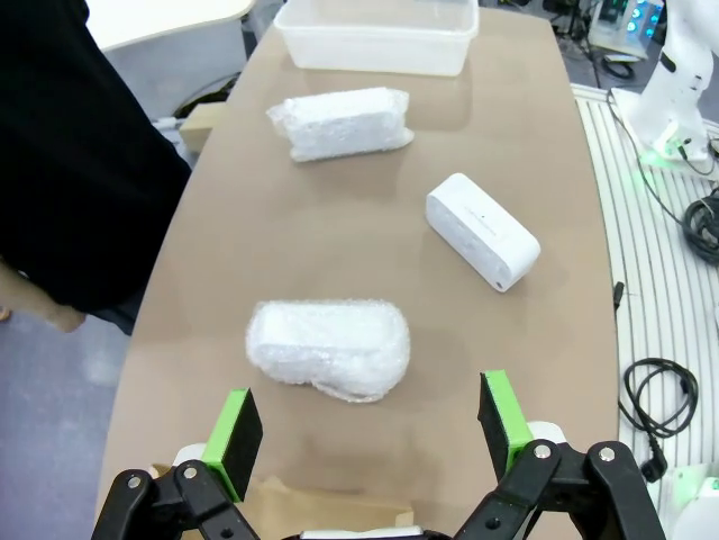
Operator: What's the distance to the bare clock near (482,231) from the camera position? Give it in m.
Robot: 0.416 metres
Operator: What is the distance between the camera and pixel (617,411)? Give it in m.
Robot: 0.390 metres
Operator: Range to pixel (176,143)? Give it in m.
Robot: 1.698 metres
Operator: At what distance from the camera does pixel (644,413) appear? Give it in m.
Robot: 0.477 metres
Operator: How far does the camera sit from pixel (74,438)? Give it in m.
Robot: 1.304 metres
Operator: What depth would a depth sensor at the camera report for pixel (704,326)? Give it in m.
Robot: 0.542 metres
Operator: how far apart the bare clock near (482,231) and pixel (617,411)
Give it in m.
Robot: 0.263 metres
